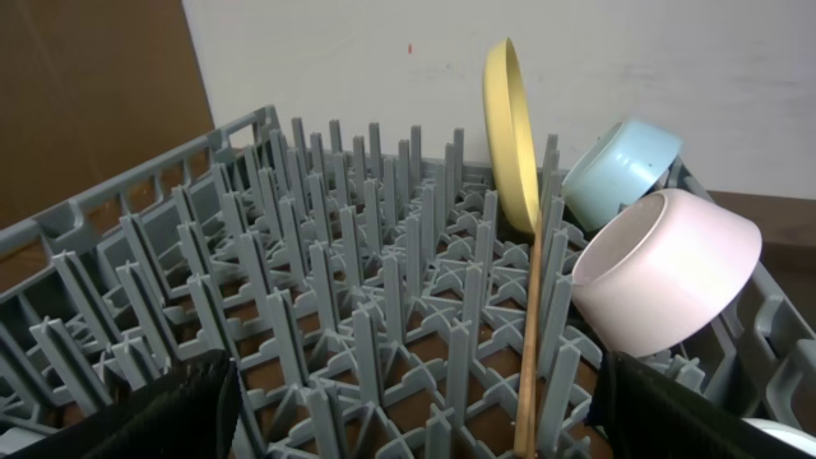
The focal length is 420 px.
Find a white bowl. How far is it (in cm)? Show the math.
Position in the image: (664, 265)
Opposite edges: (594, 329), (728, 211)
Size in pixels = sqrt((728 - 594)^2 + (329 - 211)^2) = 179 px
Real size ≈ 10.3 cm
Distance = focal length * real size / size in pixels = 420 * 10.3 / 179 = 24.2 cm
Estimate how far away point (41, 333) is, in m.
0.213
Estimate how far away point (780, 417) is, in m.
0.197
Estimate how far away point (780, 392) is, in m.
0.203
